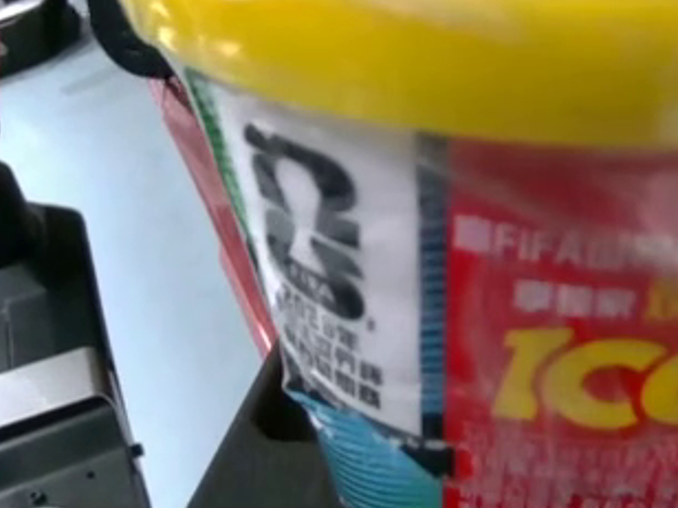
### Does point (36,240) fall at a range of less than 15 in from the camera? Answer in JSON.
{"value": false}

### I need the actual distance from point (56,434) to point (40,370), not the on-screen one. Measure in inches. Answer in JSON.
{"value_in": 2.1}

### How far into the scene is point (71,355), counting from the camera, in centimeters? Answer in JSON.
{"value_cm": 54.3}

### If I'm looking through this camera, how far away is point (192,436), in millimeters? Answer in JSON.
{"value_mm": 1489}

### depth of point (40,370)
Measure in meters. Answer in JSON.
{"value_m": 0.535}

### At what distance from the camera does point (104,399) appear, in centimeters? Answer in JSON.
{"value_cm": 52.0}

